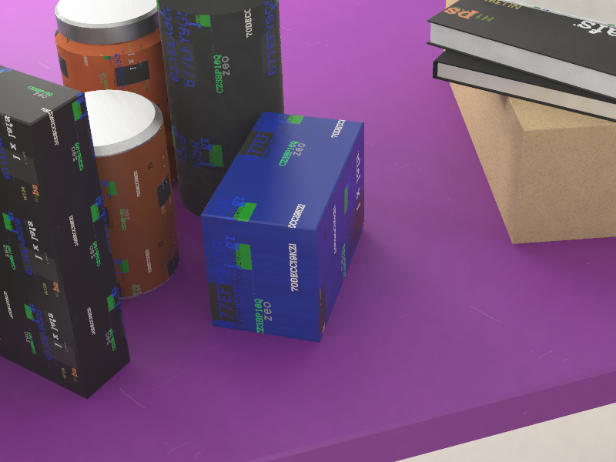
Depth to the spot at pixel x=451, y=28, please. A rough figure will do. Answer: 70 cm
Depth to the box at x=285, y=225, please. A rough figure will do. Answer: 58 cm
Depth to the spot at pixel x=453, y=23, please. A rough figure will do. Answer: 70 cm
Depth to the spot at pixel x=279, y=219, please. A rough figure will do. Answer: 58 cm
